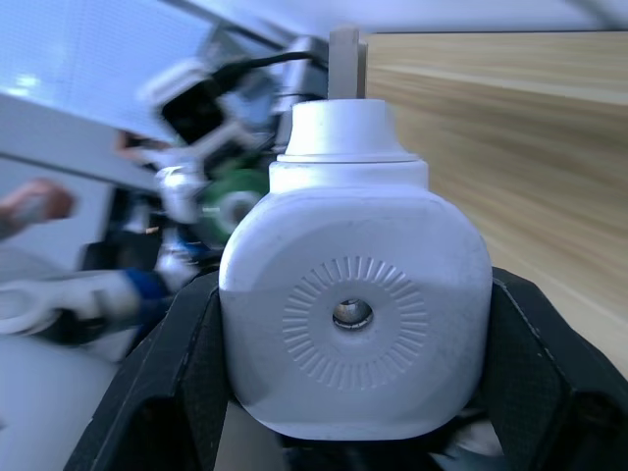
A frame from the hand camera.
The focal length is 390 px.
Is it the point at (343, 129) or the point at (258, 26) that's closer to the camera? Tell me briefly.

Going with the point at (343, 129).

between the point at (484, 321) and the point at (214, 111) which is further from camera
Tell me briefly.

Looks like the point at (214, 111).

What is the depth value of the point at (354, 163)? Measure in cm. Roughly is fine. Tell me briefly.

Depth: 8 centimetres.

The point at (510, 93) is it farther from camera than the point at (439, 331)?

yes

Straight-line distance, the point at (214, 111) to the point at (510, 93)? Measure in cm. Roughly is fine. Tell me briefly.

~30 centimetres

Kindly provide the distance between the point at (343, 129) and the point at (439, 331). Measure in cm. Roughly is fine. Tell me briefly.

My estimate is 5 centimetres.

